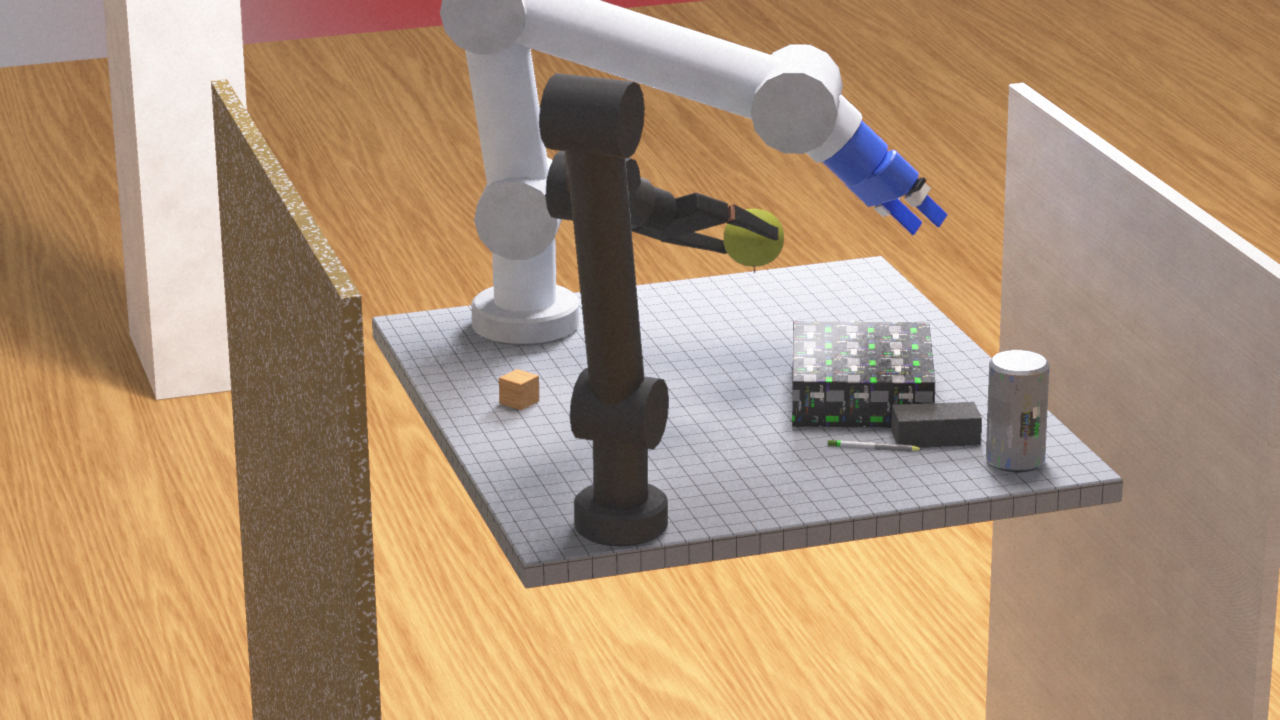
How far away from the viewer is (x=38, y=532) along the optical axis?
522.1 cm

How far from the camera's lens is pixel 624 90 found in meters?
3.03

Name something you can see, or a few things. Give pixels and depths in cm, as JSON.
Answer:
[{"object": "can", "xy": [1017, 411], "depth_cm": 339.6}, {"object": "cube", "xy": [519, 389], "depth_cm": 359.1}]

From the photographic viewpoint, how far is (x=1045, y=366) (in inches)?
133.70

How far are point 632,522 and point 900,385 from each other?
1.413 ft

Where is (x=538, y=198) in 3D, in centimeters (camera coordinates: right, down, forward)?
(-12.2, -19.4, 371.7)

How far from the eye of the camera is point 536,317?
12.387 feet

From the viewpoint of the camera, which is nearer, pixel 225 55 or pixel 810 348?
pixel 810 348

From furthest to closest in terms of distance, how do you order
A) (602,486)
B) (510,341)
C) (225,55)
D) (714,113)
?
(714,113), (225,55), (510,341), (602,486)

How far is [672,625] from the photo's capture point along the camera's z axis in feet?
16.03

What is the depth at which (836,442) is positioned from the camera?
11.463ft

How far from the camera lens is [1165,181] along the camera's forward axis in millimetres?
6810

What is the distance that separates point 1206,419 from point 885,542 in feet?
5.23

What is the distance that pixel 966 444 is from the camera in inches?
137.60

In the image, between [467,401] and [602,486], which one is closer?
[602,486]

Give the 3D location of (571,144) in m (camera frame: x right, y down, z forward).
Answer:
(-0.068, -0.213, 3.056)

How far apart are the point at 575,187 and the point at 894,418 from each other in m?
0.59

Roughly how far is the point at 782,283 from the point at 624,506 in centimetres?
77.3
